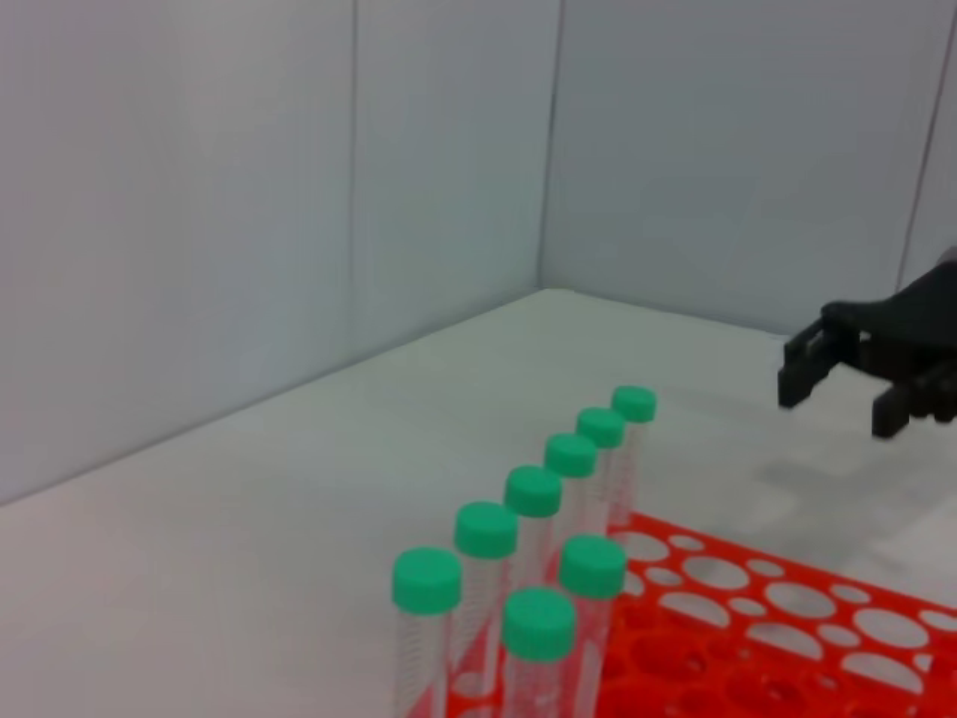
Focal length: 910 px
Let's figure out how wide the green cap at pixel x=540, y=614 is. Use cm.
I'd estimate 2.0 cm.
